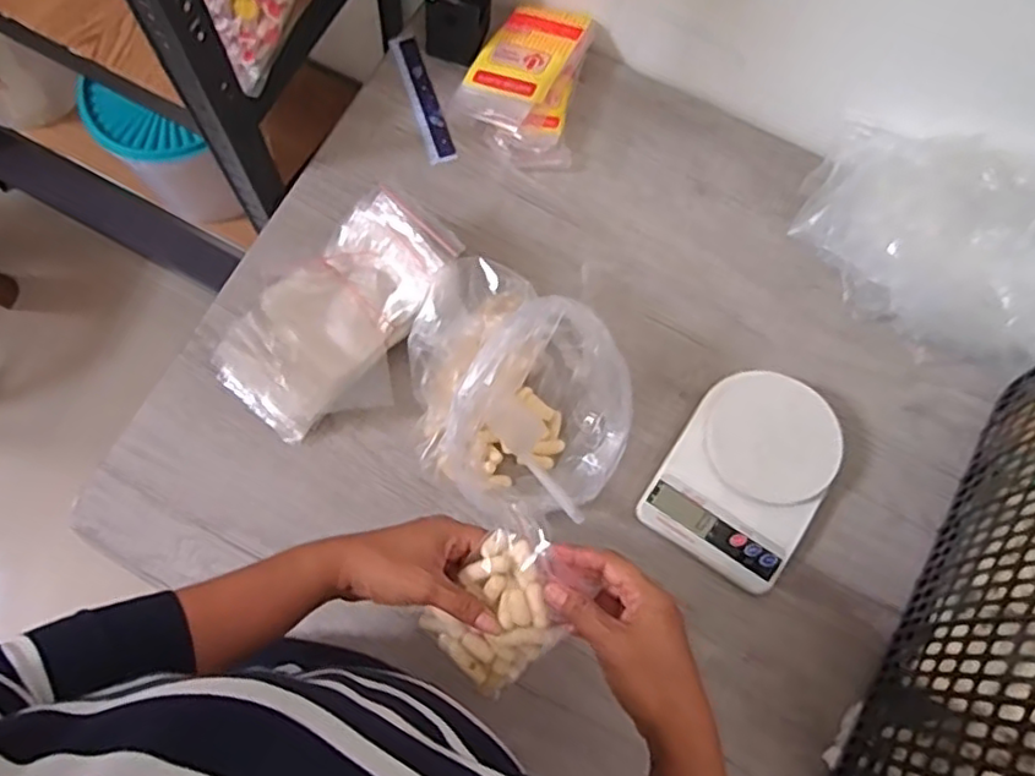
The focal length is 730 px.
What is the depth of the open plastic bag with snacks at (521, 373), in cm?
61.3
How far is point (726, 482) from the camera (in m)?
0.62
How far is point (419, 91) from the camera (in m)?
0.77
